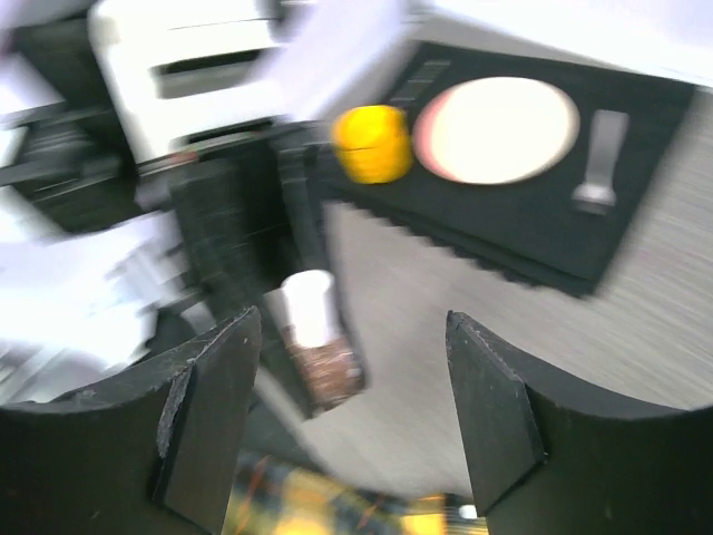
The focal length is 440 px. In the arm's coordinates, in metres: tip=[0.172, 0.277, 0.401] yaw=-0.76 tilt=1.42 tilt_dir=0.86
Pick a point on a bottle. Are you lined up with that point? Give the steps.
Bottle: at (318, 336)
Spot straight below the gripper: (468, 459)
Gap right in the picture ≈ -0.025 m
Gap up in the picture ≈ 0.007 m
Picture right, in the arm's axes = (cos(yaw), sin(yaw)) = (cos(-0.76), sin(-0.76)) = (0.725, -0.689)
Picture up, in the arm's axes = (-sin(yaw), cos(yaw)) = (0.689, 0.725)
Move = gap right * picture right + gap up * picture up = -0.025 * (0.725, -0.689) + 0.007 * (0.689, 0.725) = (-0.013, 0.022) m
New position = tip + move = (0.172, 0.277) + (-0.013, 0.022) = (0.159, 0.299) m
Distance to move = sqrt((-0.013)^2 + 0.022^2) = 0.026 m
Lined up (within 0.02 m)? 0.026 >= 0.02, so no
